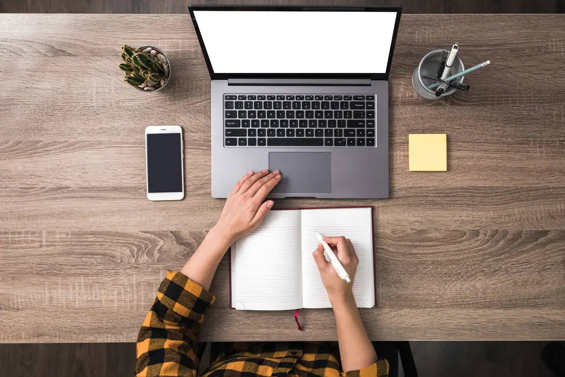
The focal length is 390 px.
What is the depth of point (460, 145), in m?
0.800
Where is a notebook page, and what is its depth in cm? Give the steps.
Pixel: (361, 244)
Edges: (330, 306), (339, 208)
Span in the image = √((339 − 330)² + (306 − 208)²) = 98 px
True span ≈ 19.9 cm
Depth = focal length × true span ÷ span in the image = 390 × 19.9 ÷ 98 = 79.2 cm
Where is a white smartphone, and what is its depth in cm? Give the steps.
Pixel: (164, 163)
Edges: (163, 125), (166, 199)
Span in the image = √((166 − 163)² + (199 − 125)²) = 74 px
True span ≈ 15.1 cm
Depth = focal length × true span ÷ span in the image = 390 × 15.1 ÷ 74 = 79.6 cm
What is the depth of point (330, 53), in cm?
73.0
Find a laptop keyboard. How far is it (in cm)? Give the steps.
Pixel: (299, 120)
Edges: (224, 120), (374, 120)
Span in the image = 374 − 224 = 150 px
True span ≈ 30.3 cm
Depth = focal length × true span ÷ span in the image = 390 × 30.3 ÷ 150 = 78.8 cm
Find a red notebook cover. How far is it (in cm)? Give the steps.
Pixel: (311, 208)
Edges: (227, 264), (373, 226)
Span in the image = √((373 − 227)² + (264 − 226)²) = 151 px
True span ≈ 30.5 cm
Depth = focal length × true span ÷ span in the image = 390 × 30.5 ÷ 151 = 78.8 cm
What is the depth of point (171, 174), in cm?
79.7
